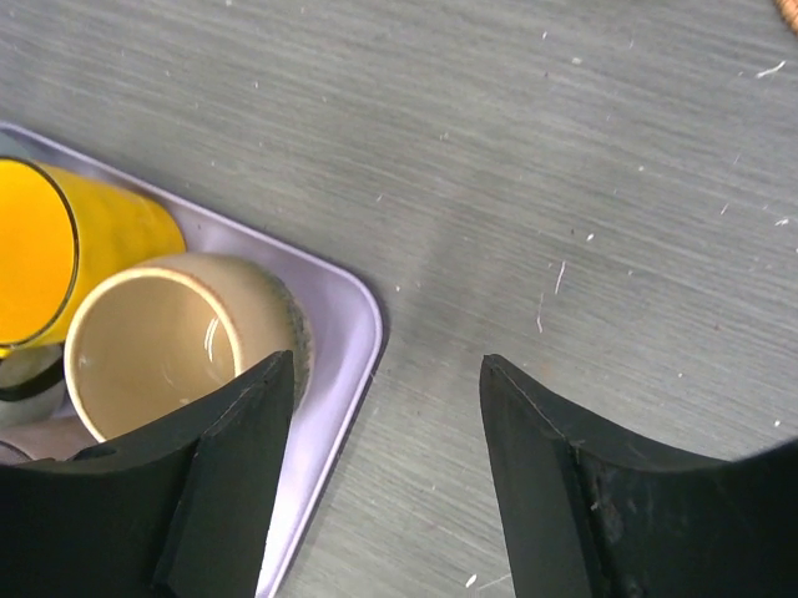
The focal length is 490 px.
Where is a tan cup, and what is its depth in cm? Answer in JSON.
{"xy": [176, 324], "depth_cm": 25.3}
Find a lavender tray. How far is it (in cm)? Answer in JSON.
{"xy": [339, 304], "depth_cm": 27.5}
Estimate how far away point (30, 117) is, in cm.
32.3
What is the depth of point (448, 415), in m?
0.266
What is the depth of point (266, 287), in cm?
22.1
